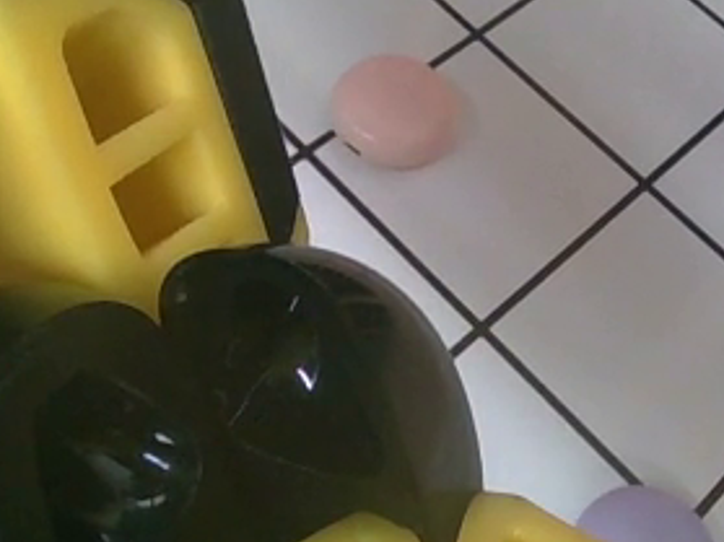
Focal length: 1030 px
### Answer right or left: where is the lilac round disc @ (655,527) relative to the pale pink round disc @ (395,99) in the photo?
right

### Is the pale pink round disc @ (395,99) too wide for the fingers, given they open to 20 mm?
Yes.

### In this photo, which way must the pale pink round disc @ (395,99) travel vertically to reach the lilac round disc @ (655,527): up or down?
down

